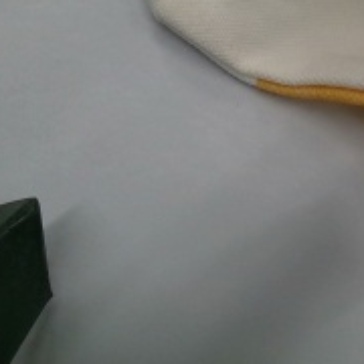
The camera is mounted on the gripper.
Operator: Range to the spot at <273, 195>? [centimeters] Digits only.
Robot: 11.7
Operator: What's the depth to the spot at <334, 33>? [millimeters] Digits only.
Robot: 120
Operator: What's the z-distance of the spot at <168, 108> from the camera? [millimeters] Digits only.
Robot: 119
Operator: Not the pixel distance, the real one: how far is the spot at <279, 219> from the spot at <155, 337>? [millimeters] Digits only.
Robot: 44
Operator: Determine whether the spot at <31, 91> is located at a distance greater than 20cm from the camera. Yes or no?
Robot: no
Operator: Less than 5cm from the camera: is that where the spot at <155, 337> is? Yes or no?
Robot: no
